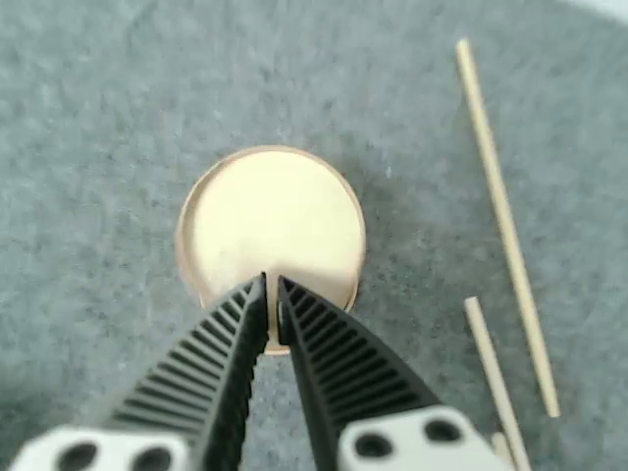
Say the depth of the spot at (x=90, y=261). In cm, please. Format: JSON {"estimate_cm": 21}
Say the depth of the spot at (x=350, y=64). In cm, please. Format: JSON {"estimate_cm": 24}
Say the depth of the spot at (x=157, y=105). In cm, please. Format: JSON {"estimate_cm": 23}
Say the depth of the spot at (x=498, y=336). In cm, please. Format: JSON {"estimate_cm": 21}
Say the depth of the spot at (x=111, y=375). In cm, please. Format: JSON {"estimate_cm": 19}
